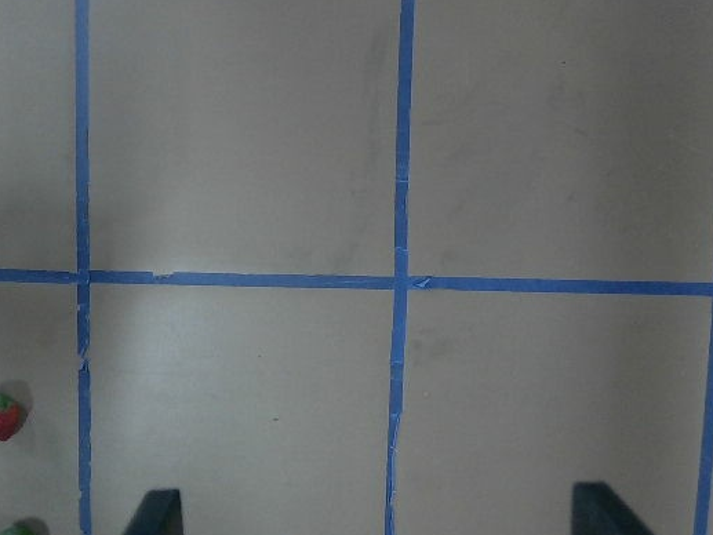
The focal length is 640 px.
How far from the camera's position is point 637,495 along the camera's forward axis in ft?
1.636

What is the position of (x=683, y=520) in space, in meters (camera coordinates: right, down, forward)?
(0.250, 0.194, 0.501)

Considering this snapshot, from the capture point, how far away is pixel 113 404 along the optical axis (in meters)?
0.490

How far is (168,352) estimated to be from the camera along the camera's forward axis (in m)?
0.487

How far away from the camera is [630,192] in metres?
0.480

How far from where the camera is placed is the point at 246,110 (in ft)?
1.550

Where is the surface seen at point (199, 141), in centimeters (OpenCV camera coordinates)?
(-11.8, -9.4, 47.4)

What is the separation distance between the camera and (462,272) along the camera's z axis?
484mm

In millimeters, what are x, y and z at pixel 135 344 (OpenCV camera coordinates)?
(-170, 59, 486)

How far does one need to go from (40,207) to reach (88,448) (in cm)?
19.1

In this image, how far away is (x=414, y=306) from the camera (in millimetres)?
486

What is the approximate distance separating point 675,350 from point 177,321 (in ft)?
1.233

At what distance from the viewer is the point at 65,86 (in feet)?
1.542

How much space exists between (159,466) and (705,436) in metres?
0.419

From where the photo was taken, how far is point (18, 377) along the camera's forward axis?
0.487 m

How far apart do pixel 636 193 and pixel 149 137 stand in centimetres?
36.2

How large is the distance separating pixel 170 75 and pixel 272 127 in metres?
0.085

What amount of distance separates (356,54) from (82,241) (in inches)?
9.84
